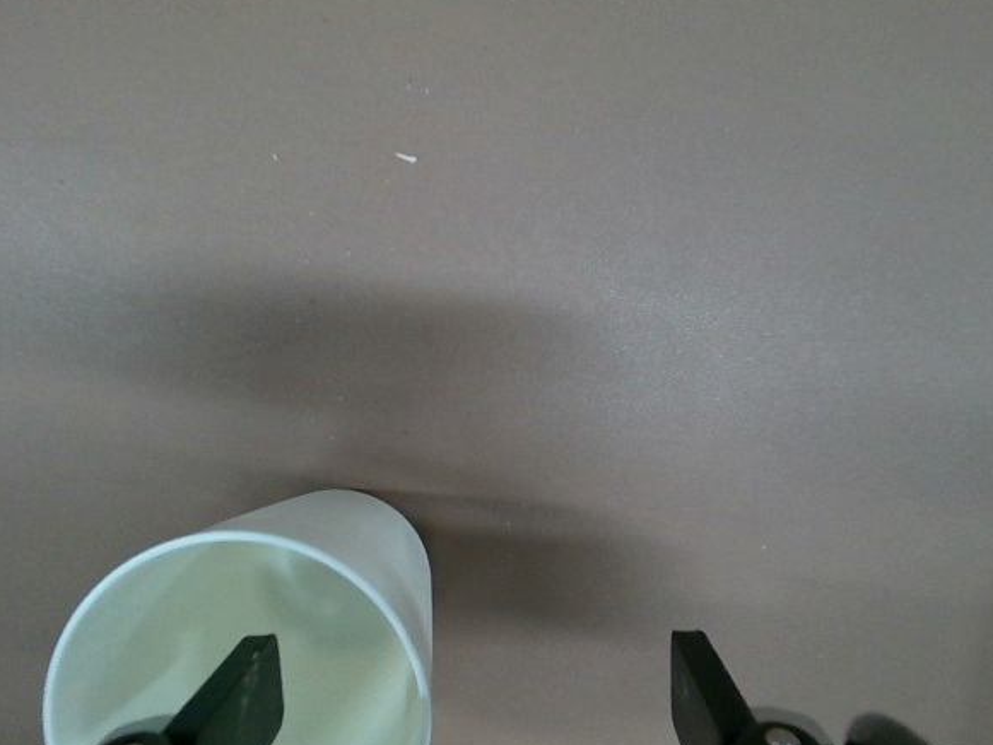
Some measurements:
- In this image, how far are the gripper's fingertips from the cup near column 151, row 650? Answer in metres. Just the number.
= 0.078
